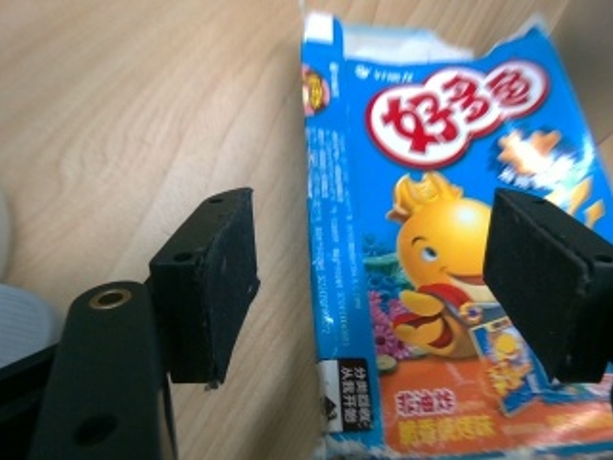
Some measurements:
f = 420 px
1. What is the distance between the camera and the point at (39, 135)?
16.8 cm
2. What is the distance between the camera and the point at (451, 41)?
22.2 cm
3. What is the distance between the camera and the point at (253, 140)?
17.8 cm
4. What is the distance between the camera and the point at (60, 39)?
19.0 cm
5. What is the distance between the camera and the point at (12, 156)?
16.3 cm
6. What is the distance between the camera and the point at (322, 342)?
12.3 cm
